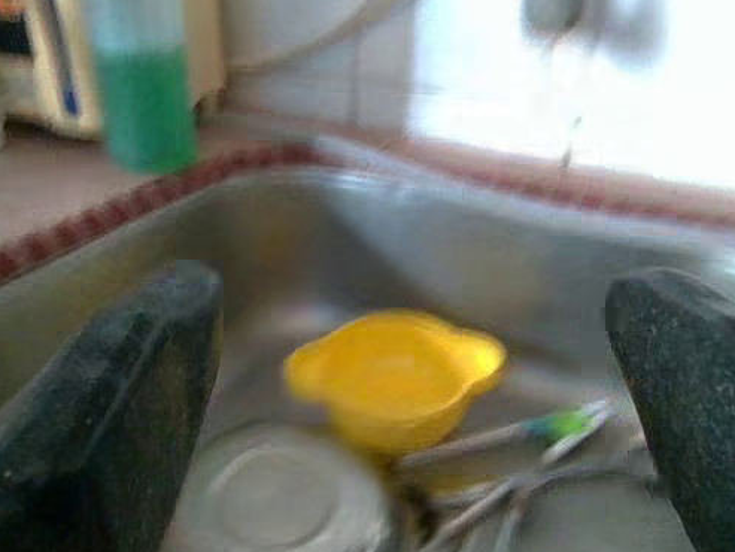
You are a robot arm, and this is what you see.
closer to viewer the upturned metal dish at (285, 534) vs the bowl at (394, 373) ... The upturned metal dish.
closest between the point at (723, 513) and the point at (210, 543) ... The point at (723, 513).
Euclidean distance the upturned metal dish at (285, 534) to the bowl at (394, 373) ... 4.7 inches.
